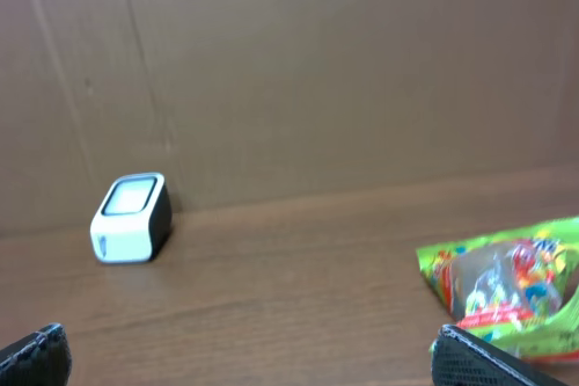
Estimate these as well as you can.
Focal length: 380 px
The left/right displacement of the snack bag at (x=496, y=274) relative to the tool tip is 18.6 centimeters right.
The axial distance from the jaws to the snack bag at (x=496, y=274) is 16.5 centimeters.
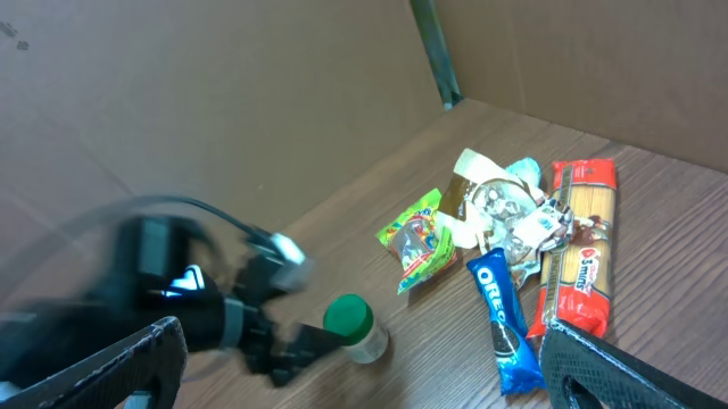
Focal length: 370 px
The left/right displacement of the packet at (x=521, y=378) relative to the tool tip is 17.4 centimeters right.
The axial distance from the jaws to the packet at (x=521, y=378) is 21.3 centimeters.
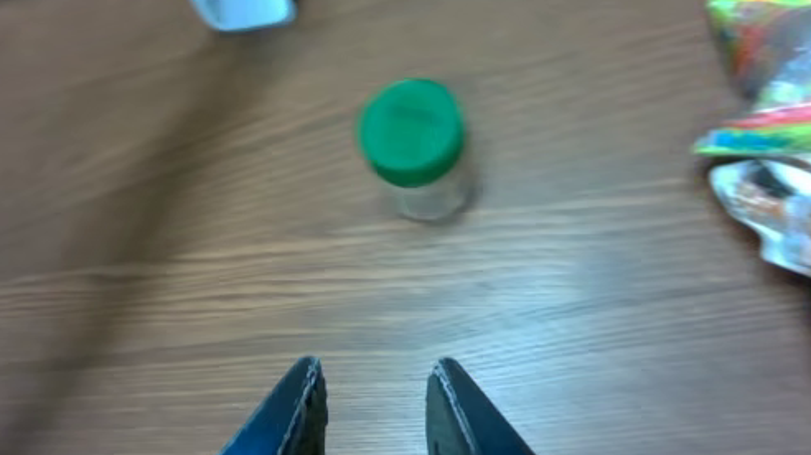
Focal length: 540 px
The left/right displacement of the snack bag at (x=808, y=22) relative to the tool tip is 24.8 centimeters right.
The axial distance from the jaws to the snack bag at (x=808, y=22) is 24.6 centimeters.
